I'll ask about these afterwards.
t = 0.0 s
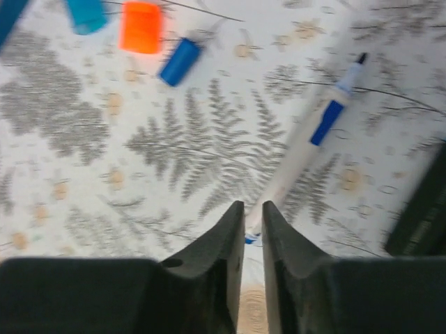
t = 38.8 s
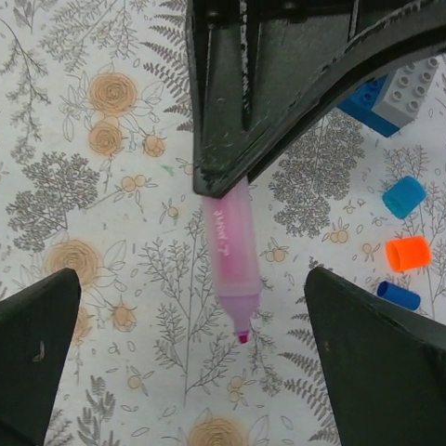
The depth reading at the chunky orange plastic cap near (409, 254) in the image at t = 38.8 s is 33.6 cm.
